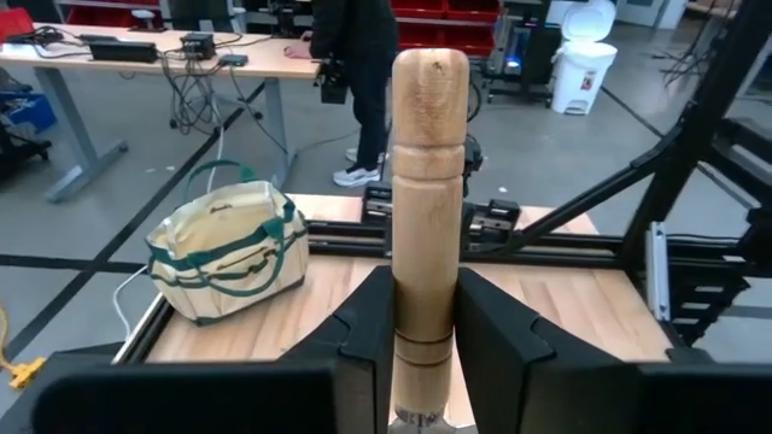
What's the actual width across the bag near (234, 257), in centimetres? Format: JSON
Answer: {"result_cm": 18.3}
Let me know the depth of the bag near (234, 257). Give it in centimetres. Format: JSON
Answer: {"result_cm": 48.5}
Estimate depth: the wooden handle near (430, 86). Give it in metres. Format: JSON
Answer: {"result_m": 0.079}
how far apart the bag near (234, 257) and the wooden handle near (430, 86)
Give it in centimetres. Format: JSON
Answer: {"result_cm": 45.9}
